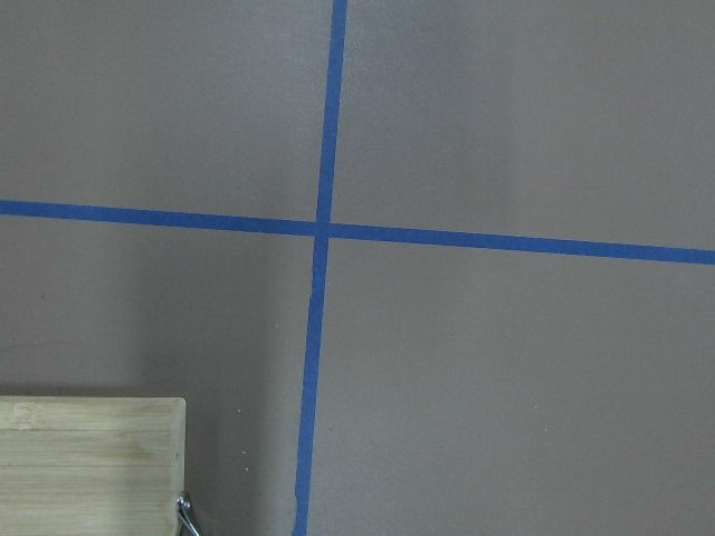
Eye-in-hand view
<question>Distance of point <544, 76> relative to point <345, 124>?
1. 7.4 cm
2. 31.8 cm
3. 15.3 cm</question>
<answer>3</answer>
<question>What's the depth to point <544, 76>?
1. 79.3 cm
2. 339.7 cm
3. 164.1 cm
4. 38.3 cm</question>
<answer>4</answer>
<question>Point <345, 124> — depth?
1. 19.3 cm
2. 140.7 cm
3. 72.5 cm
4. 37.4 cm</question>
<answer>4</answer>
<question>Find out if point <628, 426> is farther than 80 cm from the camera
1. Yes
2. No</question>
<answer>2</answer>
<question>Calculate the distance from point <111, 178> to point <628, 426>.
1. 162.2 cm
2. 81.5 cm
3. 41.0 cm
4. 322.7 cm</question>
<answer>3</answer>
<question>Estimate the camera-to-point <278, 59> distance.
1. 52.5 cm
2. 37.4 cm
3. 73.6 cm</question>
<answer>2</answer>
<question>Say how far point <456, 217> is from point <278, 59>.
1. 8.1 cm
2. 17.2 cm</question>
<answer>2</answer>
